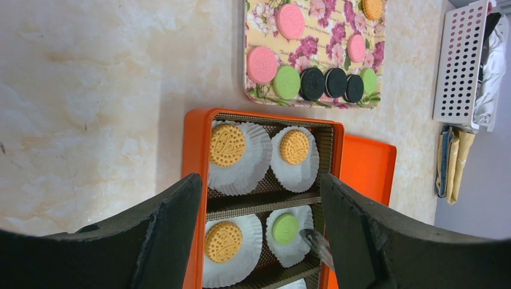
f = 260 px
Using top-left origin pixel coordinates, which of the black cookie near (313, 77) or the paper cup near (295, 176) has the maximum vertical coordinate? the paper cup
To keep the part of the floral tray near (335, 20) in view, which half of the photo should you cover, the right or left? left
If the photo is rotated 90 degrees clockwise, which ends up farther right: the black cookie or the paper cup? the black cookie
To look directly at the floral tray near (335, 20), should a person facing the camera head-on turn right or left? left
